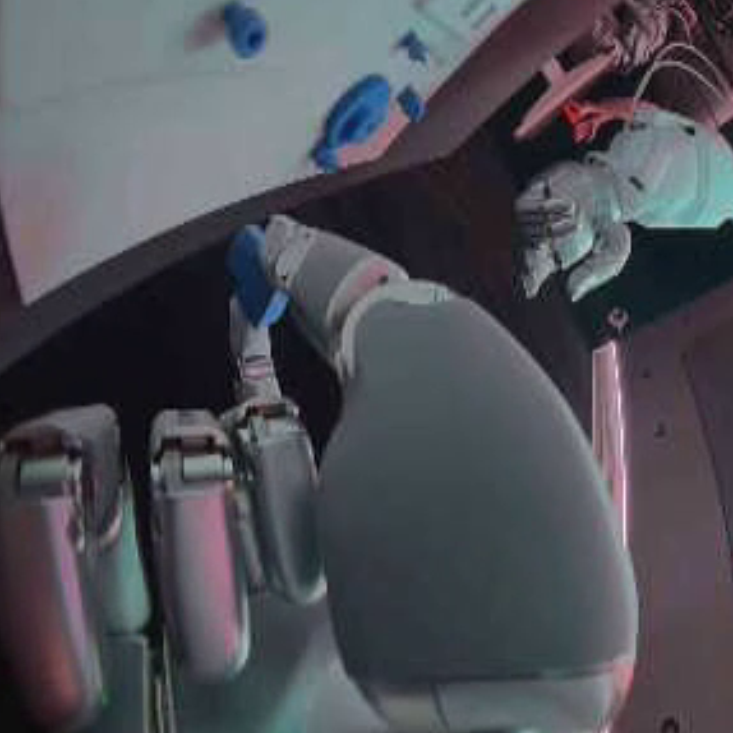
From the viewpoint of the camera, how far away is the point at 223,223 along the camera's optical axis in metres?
0.263

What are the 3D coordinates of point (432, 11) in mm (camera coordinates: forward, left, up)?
(177, -47, 184)

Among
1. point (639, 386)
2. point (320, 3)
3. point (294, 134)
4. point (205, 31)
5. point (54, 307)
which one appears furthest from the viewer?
point (639, 386)

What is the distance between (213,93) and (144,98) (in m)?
0.035

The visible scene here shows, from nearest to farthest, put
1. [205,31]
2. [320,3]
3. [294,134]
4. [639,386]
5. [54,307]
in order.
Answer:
[205,31] → [320,3] → [54,307] → [294,134] → [639,386]

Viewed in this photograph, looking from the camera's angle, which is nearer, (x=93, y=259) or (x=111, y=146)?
(x=111, y=146)

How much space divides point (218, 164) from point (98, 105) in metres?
0.102

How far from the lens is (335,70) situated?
18.5 cm

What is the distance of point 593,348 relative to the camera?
2.807 m

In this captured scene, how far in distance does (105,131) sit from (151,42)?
0.040 meters

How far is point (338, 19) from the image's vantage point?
138 mm

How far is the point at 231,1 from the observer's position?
85 millimetres

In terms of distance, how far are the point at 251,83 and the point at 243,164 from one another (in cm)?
7.3

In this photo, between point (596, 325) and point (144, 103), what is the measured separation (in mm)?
3405

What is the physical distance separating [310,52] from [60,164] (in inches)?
5.02

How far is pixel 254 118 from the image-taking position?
6.70 inches

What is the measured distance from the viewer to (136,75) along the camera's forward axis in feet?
0.270

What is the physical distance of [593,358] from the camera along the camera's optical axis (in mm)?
2740

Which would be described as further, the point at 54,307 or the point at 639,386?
the point at 639,386

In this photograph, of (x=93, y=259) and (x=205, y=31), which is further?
(x=93, y=259)

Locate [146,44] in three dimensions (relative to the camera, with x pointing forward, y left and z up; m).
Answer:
(0.075, 0.066, 0.082)

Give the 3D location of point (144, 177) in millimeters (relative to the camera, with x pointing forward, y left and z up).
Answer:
(139, 110, 77)

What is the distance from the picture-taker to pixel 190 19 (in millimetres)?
80
